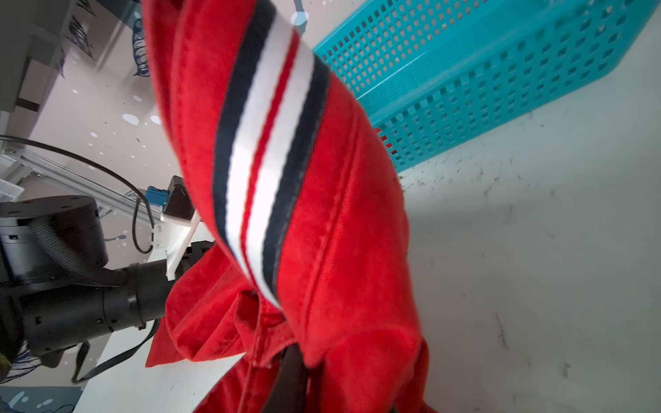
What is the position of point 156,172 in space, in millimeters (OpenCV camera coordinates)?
(-507, -85, 680)

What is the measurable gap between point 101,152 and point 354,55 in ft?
2.333

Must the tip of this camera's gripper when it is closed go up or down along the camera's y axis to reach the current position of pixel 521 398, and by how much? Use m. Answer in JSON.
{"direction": "down", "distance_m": 0.064}

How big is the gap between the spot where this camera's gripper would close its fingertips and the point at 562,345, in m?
0.158

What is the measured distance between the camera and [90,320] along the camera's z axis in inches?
8.08

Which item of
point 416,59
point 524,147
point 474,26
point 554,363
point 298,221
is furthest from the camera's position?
point 416,59

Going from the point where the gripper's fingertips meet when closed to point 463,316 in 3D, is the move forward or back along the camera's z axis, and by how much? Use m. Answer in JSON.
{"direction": "forward", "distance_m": 0.088}

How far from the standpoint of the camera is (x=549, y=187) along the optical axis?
0.616ft

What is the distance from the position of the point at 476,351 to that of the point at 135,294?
29.8cm

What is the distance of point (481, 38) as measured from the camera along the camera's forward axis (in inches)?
12.14

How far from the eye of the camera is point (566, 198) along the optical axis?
0.582 feet

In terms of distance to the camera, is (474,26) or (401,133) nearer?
(401,133)

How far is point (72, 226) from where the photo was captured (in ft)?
0.622

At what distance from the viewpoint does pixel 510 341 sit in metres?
0.160

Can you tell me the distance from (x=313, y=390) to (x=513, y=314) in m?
0.171

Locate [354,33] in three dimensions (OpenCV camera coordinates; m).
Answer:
(0.039, -0.248, 0.361)

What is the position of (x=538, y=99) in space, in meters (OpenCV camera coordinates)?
(0.190, -0.088, 0.210)

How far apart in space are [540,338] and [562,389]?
2.5cm

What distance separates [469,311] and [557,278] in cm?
6.1

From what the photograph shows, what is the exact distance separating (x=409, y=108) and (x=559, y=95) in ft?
0.461

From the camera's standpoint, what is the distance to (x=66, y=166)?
66.9 cm

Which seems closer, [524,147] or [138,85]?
[524,147]

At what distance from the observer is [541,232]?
0.177 metres

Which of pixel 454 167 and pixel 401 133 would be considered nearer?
pixel 401 133

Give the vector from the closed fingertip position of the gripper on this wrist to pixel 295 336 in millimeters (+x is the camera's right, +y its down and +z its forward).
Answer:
(-9, -13, -24)

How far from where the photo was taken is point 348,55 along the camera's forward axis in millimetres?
383

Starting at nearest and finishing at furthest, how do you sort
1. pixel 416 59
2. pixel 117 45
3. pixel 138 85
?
1. pixel 416 59
2. pixel 117 45
3. pixel 138 85
